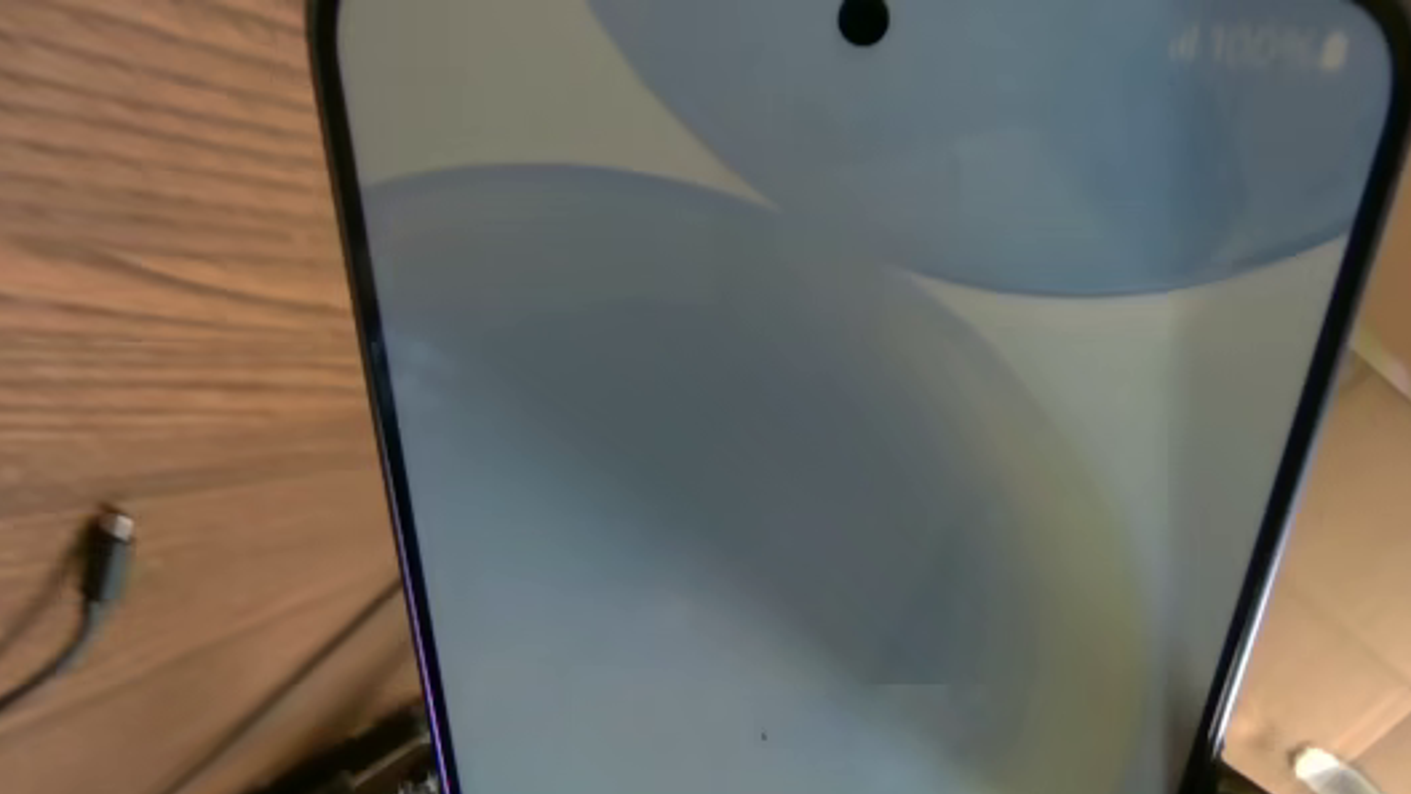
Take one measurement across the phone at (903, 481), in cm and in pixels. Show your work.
Physical size ≈ 7.6 cm
Edges: (388, 481), (1297, 481)
Size in the image = 1297 − 388 = 909 px
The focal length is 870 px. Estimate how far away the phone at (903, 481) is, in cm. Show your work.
Distance = focal length × physical size / size in the image = 870 × 7.6 / 909 = 7.3 cm
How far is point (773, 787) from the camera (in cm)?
8.8
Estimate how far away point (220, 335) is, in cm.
23.1
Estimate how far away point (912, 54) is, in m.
0.06
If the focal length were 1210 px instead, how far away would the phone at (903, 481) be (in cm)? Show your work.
Distance = focal length × physical size / size in the image = 1210 × 7.6 / 909 = 10.1 cm
